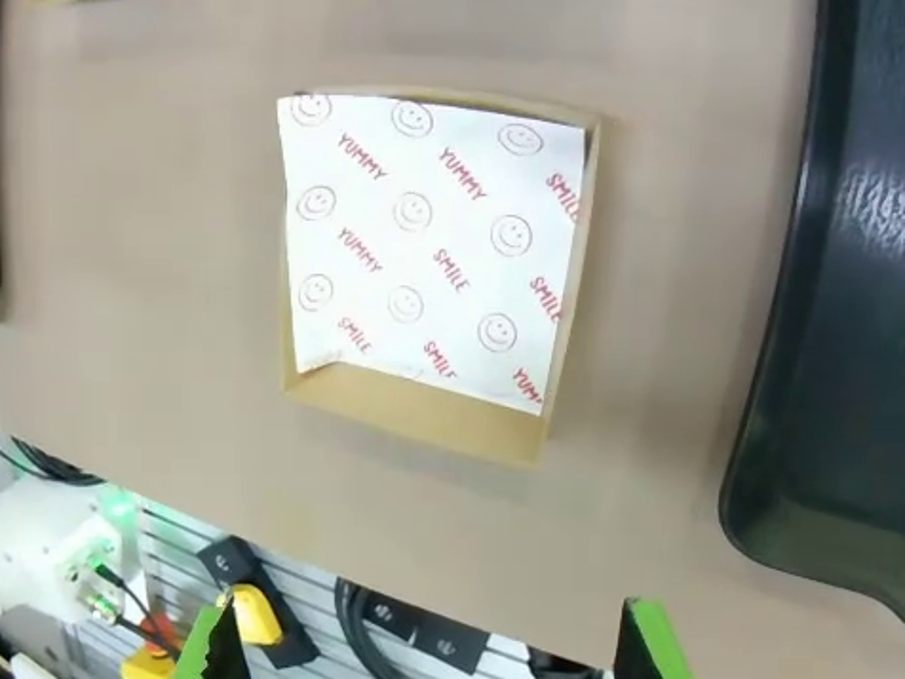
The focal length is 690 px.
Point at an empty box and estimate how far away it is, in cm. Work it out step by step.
Location: (423, 261)
Opposite edges: (392, 431), (444, 94)
Span in pixels = √((444 - 392)² + (431 - 94)²) = 341 px
Physical span ≈ 14.6 cm
Depth = focal length · physical span / span in pixels = 690 · 14.6 / 341 = 29.5 cm
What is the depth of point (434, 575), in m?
0.365
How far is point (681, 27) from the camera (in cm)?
21.6
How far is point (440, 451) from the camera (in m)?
0.333
